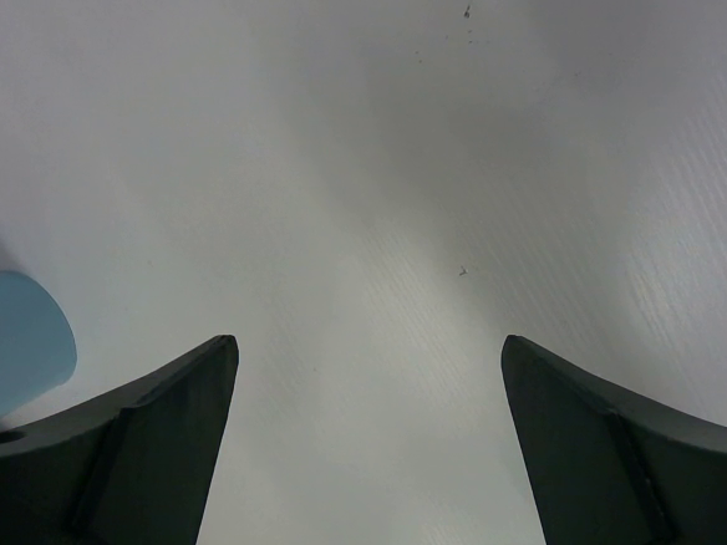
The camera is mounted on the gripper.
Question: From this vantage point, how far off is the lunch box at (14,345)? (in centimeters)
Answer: about 35.1 centimeters

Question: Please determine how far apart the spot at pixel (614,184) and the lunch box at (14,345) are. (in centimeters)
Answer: about 39.9 centimeters

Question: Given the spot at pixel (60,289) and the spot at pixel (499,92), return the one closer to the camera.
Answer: the spot at pixel (499,92)

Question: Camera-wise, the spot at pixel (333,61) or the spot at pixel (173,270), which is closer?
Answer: the spot at pixel (333,61)

